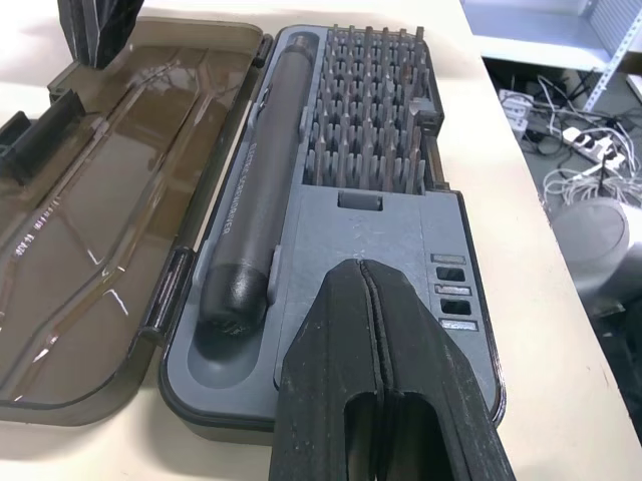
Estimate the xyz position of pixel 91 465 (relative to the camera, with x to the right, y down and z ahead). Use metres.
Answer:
(-0.058, 0.057, 0.101)

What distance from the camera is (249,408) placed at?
0.090m

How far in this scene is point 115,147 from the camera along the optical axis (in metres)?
0.173

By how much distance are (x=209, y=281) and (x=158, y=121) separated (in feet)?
0.372

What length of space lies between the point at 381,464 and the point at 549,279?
0.101 m

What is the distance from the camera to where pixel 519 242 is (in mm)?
147

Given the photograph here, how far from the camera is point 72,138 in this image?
0.573 feet

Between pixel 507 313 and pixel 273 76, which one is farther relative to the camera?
pixel 273 76

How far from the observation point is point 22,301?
12.4 centimetres

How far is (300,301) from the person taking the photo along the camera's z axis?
10.9cm

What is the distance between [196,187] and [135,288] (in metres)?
0.042

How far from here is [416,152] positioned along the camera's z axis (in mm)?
175

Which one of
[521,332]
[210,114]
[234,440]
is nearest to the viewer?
[234,440]

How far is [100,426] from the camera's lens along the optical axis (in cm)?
10.6

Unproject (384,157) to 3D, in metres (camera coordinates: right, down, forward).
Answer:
(0.027, -0.036, 0.170)

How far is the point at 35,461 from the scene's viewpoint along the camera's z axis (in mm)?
101

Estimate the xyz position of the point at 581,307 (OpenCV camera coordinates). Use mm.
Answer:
(87, 22, 133)

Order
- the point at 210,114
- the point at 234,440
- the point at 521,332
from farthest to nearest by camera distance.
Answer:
the point at 210,114
the point at 521,332
the point at 234,440

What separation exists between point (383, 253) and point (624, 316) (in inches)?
9.74

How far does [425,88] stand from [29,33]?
0.242 metres

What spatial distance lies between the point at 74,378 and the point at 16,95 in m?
0.171

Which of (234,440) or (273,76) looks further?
(273,76)

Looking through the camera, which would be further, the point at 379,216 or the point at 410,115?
the point at 410,115
